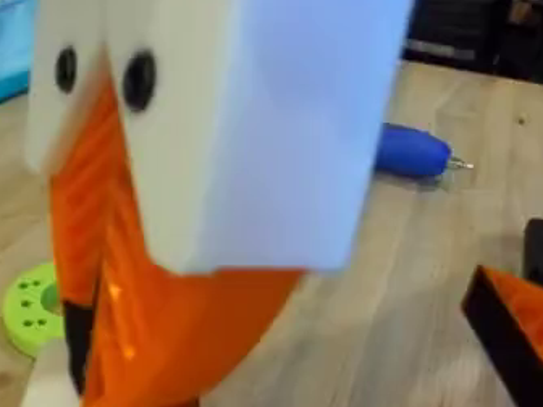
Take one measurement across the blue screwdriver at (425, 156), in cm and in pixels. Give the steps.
Real span ≈ 4.2 cm
Endpoints: (421, 178), (430, 134)
Span in pixels = √((430 − 421)² + (178 − 134)²) = 45 px
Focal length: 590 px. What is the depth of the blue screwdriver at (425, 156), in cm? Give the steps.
Distance from the camera = focal length × real span / span in pixels = 590 × 4.2 / 45 = 55.1 cm
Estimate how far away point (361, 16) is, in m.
0.093
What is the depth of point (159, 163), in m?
0.104
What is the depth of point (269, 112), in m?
0.093
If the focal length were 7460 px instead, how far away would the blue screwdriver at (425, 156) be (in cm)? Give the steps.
Distance from the camera = focal length × real span / span in pixels = 7460 × 4.2 / 45 = 696.3 cm
